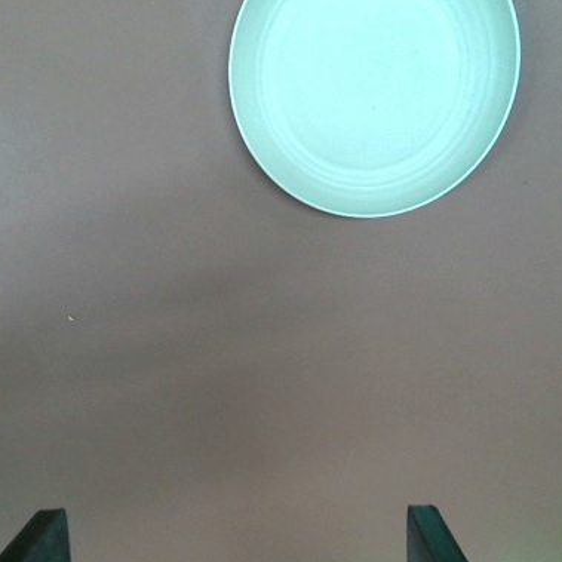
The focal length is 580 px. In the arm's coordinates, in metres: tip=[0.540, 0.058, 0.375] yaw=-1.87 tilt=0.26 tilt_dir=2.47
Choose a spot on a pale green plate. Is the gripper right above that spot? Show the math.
Pale green plate: at (377, 57)
Going straight down, the gripper lands at: (298, 228)
Error right in the image ≈ 0.062 m
Error up in the image ≈ 0.142 m
Image right, in the arm's axes = (cos(yaw), sin(yaw)) = (cos(-1.87), sin(-1.87)) = (-0.295, -0.956)
Image up, in the arm's axes = (-sin(yaw), cos(yaw)) = (0.956, -0.295)
Move = error right · image right + error up · image up = 0.062 · (-0.295, -0.956) + 0.142 · (0.956, -0.295) = (0.117, -0.101) m
Goal = tip + move = (0.540, 0.058) + (0.117, -0.101) = (0.657, -0.043) m
Distance to move = √(0.117² + (-0.101)²) = 0.155 m
Lined up (within 0.02 m)? 0.155 ≥ 0.02, so no
